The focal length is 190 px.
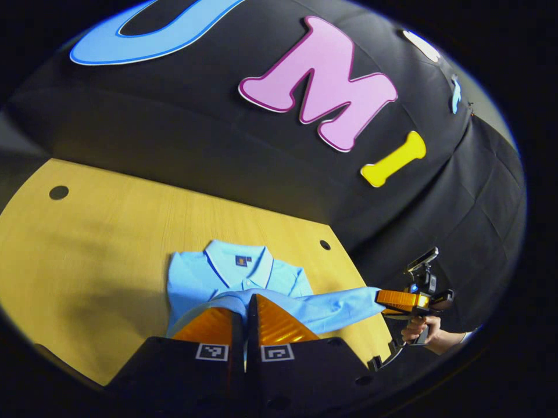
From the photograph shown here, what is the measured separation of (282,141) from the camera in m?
0.380

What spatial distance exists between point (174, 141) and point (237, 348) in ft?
1.259

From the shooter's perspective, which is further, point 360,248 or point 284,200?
point 360,248

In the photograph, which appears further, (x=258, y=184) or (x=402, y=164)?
(x=402, y=164)

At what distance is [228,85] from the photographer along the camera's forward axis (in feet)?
0.779

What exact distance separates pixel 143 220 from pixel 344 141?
0.517 metres

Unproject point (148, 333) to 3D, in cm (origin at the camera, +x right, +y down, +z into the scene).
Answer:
(-17.9, 21.1, 16.0)

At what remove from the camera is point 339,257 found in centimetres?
65.9

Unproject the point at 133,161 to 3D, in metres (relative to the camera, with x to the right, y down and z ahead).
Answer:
(-0.322, -0.129, 0.313)

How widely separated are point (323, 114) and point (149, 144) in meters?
0.368

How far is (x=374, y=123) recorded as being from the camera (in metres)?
0.399

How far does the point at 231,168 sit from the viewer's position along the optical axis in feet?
1.362

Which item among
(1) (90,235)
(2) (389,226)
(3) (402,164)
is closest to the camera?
(1) (90,235)

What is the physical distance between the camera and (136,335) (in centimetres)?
14.4

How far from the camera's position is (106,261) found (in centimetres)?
20.1

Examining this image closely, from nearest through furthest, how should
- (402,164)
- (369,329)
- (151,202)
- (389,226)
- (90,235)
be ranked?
(90,235) → (151,202) → (369,329) → (402,164) → (389,226)

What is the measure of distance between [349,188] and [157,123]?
58.5 cm

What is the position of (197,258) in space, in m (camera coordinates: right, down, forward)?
(-0.157, 0.110, 0.327)

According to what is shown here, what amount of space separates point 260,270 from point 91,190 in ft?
1.525

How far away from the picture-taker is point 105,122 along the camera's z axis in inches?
7.93

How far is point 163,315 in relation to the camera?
20.2 cm

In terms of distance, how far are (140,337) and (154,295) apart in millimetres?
90
